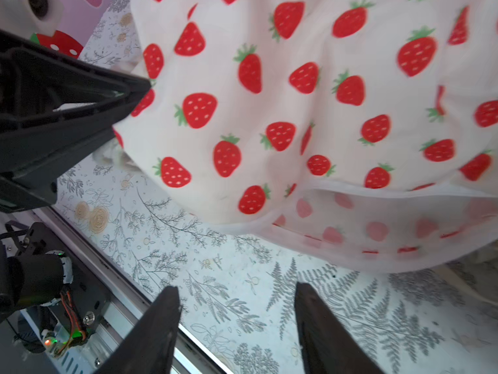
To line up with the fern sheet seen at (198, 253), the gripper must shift left.
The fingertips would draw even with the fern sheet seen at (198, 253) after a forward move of 14.9 centimeters.
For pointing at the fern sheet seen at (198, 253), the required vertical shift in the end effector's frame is down.
